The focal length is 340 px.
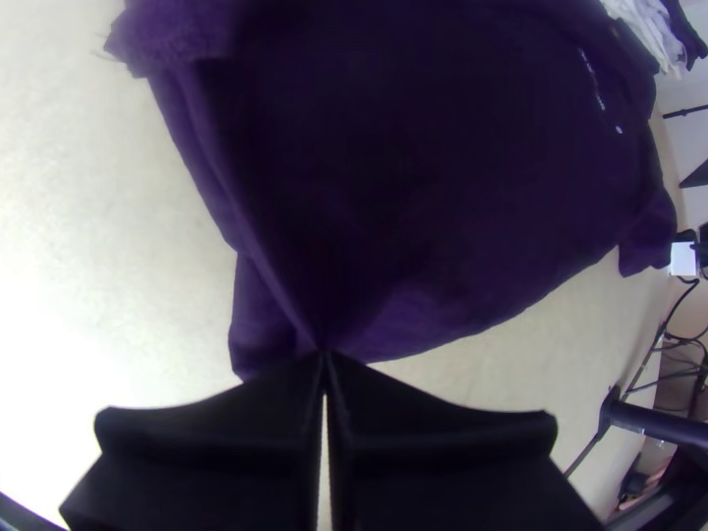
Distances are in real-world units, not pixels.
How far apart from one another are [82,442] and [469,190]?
238mm

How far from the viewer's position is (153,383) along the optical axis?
0.12 metres

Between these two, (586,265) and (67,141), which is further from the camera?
(586,265)

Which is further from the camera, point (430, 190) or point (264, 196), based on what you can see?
point (430, 190)

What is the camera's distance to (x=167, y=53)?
0.361 ft

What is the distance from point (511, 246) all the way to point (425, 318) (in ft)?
0.24

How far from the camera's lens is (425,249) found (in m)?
0.17

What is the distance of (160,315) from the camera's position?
0.395 ft

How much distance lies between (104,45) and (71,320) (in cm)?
13.2

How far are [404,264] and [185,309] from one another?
101 mm

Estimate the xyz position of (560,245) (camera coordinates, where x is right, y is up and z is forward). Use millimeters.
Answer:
(142, 14, 202)

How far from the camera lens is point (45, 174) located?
0.10 meters

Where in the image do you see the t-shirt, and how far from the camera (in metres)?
(446,187), 0.176 metres

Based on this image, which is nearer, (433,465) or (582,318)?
(433,465)

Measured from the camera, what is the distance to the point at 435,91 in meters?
0.18

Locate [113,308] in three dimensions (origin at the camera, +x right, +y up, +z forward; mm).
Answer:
(-97, -17, 112)

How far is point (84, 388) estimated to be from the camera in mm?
104

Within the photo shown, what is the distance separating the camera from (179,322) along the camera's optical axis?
0.12m
